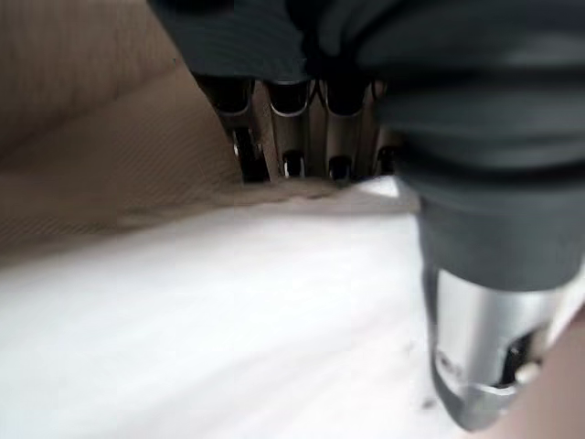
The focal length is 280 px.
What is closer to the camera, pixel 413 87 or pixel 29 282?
pixel 413 87

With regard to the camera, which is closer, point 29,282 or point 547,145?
point 547,145

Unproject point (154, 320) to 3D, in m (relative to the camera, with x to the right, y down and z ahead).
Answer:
(-0.043, 0.025, 0.085)

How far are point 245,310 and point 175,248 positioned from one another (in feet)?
0.09

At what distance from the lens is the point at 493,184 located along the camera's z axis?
74 millimetres

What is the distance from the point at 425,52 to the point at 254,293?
2.92 inches

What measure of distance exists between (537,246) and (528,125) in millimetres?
34

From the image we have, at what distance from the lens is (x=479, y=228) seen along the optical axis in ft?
0.24

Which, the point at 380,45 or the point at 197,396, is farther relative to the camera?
the point at 197,396

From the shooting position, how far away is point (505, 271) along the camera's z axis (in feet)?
0.26

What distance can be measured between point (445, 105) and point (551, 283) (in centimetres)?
6.0

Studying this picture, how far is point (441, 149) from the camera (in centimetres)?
6.7

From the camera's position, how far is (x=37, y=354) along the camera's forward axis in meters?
0.09

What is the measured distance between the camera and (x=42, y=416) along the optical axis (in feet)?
0.26

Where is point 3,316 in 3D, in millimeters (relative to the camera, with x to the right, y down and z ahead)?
(-99, 27, 95)

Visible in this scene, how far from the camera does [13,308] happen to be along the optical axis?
9.6 centimetres

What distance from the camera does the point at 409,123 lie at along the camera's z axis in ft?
0.22

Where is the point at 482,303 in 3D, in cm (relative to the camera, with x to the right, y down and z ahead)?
(5.4, 2.0, 8.5)

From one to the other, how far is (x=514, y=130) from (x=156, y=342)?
109 millimetres

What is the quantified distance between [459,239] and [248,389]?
0.257 feet

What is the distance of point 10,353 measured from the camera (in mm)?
92
